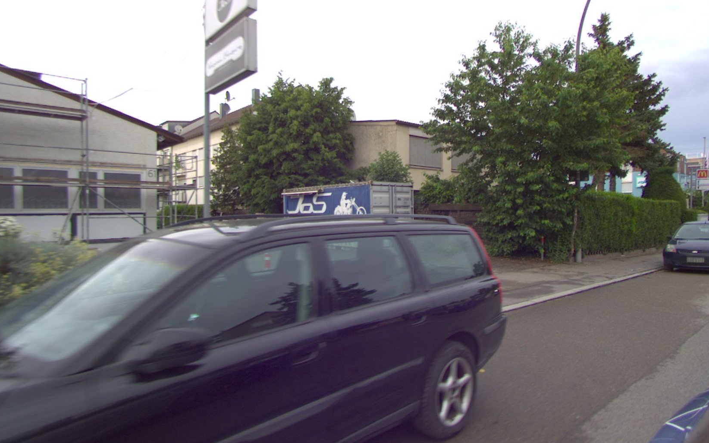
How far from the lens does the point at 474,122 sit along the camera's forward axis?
13.0 meters

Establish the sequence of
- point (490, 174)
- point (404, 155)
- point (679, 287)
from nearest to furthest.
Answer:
point (679, 287), point (490, 174), point (404, 155)

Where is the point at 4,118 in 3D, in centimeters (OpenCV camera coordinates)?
(-1024, -289, 1202)

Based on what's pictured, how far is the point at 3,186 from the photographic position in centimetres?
1210

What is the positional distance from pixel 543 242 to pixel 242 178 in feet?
51.8

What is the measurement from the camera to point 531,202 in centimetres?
1328

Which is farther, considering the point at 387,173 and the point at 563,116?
the point at 387,173

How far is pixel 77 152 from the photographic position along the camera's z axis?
13306 millimetres

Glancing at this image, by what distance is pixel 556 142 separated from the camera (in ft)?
40.3

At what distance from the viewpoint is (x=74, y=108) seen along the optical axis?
43.4ft

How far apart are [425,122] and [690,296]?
7.98 m

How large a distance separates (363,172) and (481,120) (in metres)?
9.61

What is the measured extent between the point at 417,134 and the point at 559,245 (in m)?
11.3

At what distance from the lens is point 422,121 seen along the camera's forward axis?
13778mm

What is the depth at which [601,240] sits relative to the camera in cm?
1511

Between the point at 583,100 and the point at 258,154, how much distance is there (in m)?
16.5

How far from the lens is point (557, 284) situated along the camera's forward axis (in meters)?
9.36

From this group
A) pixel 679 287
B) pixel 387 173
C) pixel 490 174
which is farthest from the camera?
pixel 387 173

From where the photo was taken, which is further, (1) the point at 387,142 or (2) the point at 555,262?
(1) the point at 387,142

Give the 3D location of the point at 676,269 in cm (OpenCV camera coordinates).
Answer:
(946, 135, 1309)

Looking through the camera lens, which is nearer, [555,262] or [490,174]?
[555,262]

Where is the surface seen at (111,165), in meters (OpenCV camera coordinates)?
(-8.05, -1.77, 13.79)

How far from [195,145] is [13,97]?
3060cm
